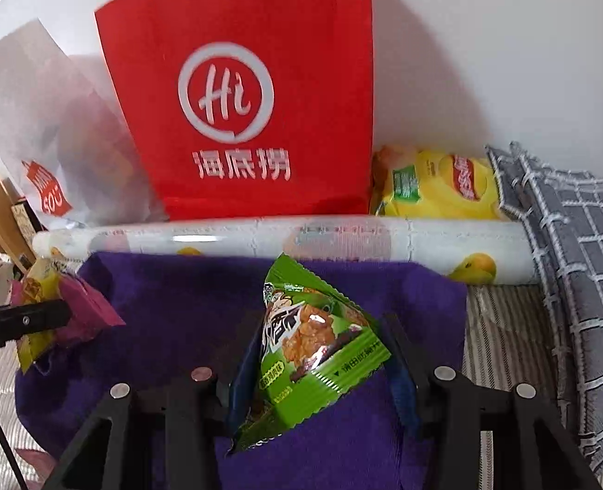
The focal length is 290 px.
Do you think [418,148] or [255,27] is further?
[418,148]

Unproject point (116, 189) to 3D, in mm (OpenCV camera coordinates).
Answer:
(-219, -65, 281)

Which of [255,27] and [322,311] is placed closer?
[322,311]

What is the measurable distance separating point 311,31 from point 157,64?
12.9 centimetres

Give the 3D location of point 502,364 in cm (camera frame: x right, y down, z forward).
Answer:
(15.5, 9.4, 16.8)

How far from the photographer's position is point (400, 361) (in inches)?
3.12

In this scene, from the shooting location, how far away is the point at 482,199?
0.836ft

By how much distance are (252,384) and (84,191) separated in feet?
1.03

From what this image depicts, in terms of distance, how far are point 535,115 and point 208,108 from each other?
1.197 ft

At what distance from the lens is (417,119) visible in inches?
11.16

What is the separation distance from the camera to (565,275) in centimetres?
13.5

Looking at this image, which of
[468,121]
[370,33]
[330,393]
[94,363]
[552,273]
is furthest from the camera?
[468,121]

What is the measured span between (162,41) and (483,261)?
314 millimetres

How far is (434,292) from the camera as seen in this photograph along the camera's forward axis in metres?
0.19

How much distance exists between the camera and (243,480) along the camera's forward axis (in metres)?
0.13

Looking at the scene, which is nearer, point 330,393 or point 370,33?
point 330,393

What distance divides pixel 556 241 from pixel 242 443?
0.23 meters

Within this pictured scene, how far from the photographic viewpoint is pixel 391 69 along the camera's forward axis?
251mm

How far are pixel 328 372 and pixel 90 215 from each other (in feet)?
1.12

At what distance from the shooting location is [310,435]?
153mm

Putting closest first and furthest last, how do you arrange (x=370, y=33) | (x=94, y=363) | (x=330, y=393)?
(x=330, y=393) < (x=370, y=33) < (x=94, y=363)

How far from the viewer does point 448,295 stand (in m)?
0.19

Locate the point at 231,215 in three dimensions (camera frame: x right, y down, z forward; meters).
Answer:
(-0.071, -0.030, 0.282)
